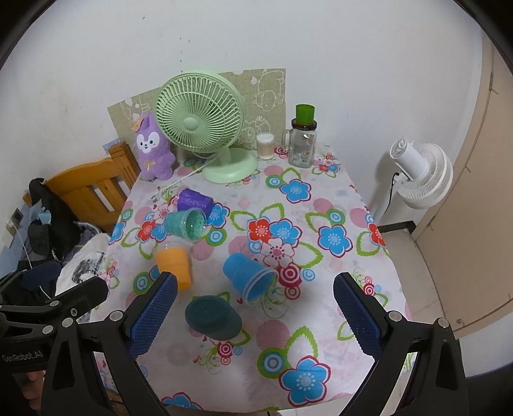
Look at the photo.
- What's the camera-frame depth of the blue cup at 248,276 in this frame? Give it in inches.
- It's about 12 in away.
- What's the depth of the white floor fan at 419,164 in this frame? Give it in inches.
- It's about 20 in away.
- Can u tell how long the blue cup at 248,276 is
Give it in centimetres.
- 9 cm end to end.
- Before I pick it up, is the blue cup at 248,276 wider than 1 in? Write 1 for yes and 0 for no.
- 1
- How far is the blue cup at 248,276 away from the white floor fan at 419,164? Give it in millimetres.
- That's roughly 703 mm.
